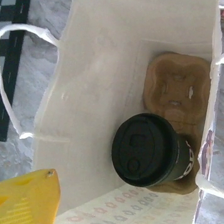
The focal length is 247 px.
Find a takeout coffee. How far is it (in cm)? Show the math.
Location: (148, 150)
Opposite edges: (142, 113), (159, 183)
Apparent span = √((159 − 142)² + (183 − 113)²) = 72 px
True span ≈ 8.3 cm
Depth = focal length × true span ÷ apparent span = 247 × 8.3 ÷ 72 = 28.5 cm
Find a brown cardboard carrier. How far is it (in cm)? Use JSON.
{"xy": [178, 83], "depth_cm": 42.7}
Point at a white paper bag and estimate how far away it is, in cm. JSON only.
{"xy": [108, 29], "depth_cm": 25.9}
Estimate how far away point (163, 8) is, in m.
0.24
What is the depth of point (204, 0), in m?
0.21
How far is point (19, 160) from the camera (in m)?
0.51
